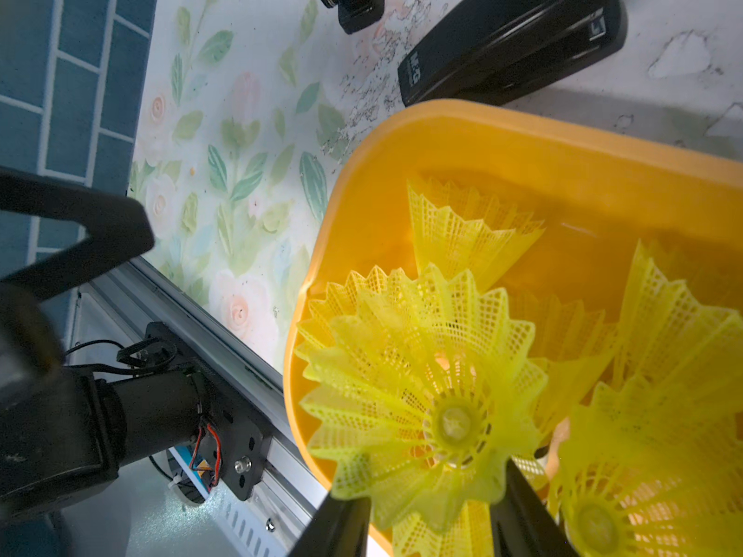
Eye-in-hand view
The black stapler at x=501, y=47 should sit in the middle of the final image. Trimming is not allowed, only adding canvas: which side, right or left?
right

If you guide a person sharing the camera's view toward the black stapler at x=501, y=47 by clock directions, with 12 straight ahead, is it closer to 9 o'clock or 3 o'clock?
3 o'clock

